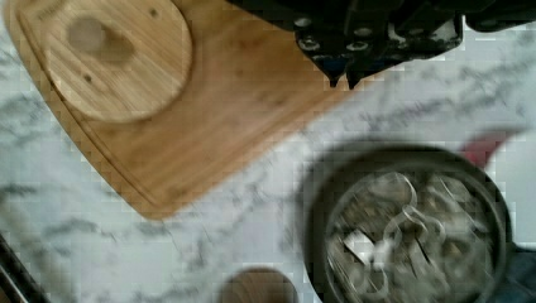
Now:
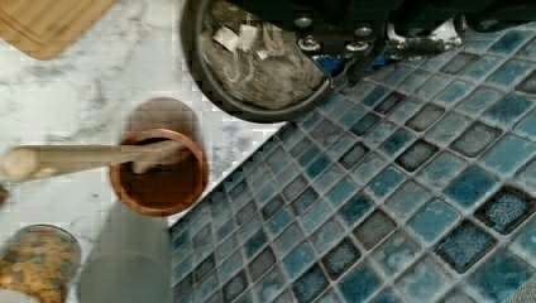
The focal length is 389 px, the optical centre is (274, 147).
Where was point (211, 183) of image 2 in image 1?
out of view
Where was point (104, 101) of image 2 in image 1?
[202, 264]
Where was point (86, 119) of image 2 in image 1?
[180, 281]
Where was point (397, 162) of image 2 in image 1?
out of view
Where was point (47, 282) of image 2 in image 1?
out of view
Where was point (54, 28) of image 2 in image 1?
[172, 190]
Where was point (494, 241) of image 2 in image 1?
out of view
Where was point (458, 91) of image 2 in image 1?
out of view
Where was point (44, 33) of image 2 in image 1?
[161, 194]
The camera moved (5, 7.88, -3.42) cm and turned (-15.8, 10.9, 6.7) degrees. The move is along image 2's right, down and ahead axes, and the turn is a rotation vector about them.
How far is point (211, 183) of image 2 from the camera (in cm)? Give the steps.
In image 1: out of view, so can't triangulate
Estimated depth ≈ 53.7 cm
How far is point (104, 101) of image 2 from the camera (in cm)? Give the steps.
In image 1: (202, 264)
Lens distortion: small
Corrected for the turn = (202, 264) rotated by (15.8, -10.9, -6.7) degrees = (135, 168)
Disparity in y = 168 - 101 = 67 px
Pixels from centre = 168 - 147 = 21 px
Depth = (focal length * move down - pixels from centre * move ahead) / disparity = (389 * 7.88 - 21 * (-3.42)) / 67 = (3065.32 - (-71.82)) / 67 = 3137.14 / 67 = 46.8 cm
